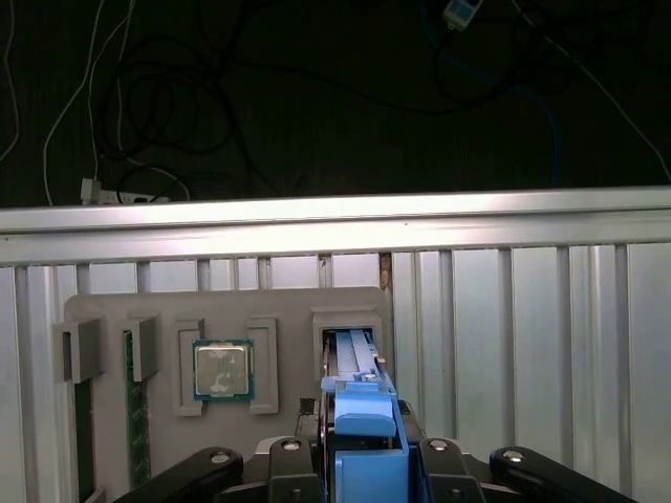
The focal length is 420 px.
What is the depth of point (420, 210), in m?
0.274
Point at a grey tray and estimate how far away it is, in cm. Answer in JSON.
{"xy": [283, 304], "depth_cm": 26.4}
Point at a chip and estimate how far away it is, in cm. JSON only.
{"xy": [222, 369], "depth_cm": 25.2}
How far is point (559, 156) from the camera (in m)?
1.105
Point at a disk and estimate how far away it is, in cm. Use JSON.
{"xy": [354, 356], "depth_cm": 18.7}
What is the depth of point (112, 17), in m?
1.087
